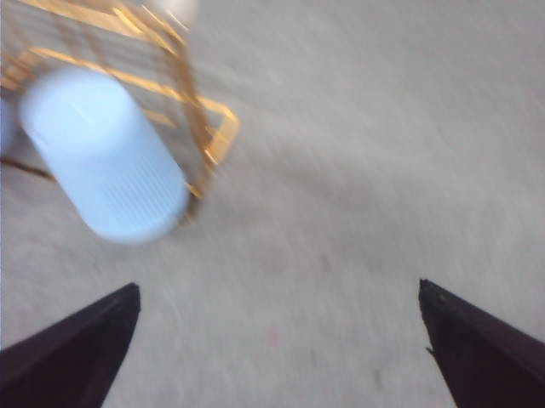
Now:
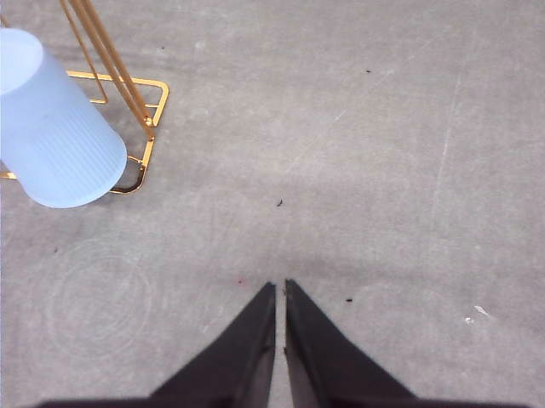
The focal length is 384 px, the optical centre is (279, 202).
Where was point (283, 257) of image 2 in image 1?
[317, 320]
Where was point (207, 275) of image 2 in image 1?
[238, 323]
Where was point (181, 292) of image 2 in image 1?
[211, 335]
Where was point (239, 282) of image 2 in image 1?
[270, 335]
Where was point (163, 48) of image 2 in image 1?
[235, 71]
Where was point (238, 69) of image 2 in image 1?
[306, 108]
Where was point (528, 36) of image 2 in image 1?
out of view
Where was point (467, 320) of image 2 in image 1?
out of view
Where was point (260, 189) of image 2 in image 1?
[306, 241]
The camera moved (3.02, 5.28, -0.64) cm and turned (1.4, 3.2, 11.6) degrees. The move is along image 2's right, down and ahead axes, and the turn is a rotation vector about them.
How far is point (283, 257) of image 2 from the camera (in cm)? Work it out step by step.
Match in image 1: (317, 320)
Lens distortion: small
With the camera's turn undone = (317, 320) rotated by (-1.4, -3.2, -11.6) degrees = (320, 322)
Disparity in y = 322 - 257 = 65 px
Pixels from centre = 322 - 202 = 120 px
Depth = (focal length * move down - pixels from centre * move ahead) / disparity = (384 * 5.28 - 120 * (-0.64)) / 65 = (2027.52 - (-76.8)) / 65 = 2104.32 / 65 = 32.4 cm
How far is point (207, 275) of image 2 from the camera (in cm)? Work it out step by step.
Match in image 1: (238, 323)
Lens distortion: small
With the camera's turn undone = (238, 323) rotated by (-1.4, -3.2, -11.6) degrees = (242, 342)
Disparity in y = 342 - 275 = 67 px
Pixels from centre = 342 - 202 = 140 px
Depth = (focal length * move down - pixels from centre * move ahead) / disparity = (384 * 5.28 - 140 * (-0.64)) / 67 = (2027.52 - (-89.6)) / 67 = 2117.12 / 67 = 31.6 cm
